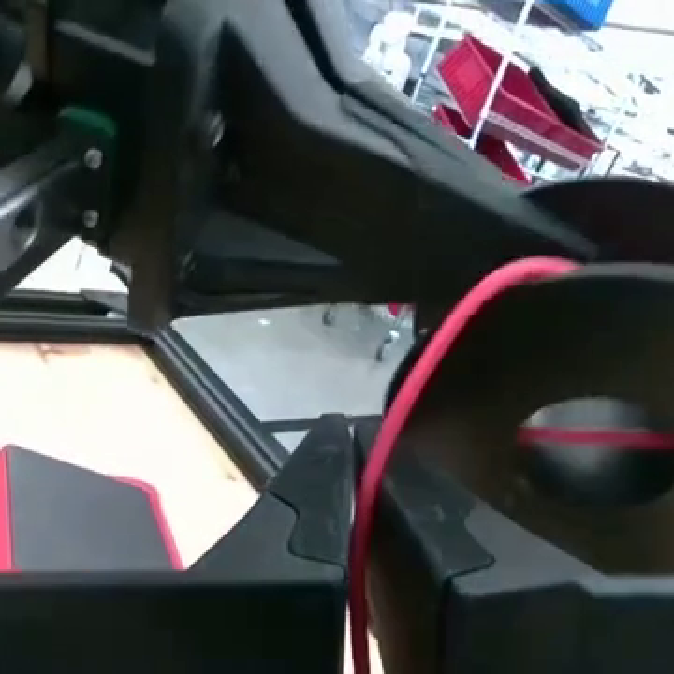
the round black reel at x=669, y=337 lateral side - Right
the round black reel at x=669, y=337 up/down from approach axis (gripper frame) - 28 mm up
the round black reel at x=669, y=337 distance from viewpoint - 81 mm
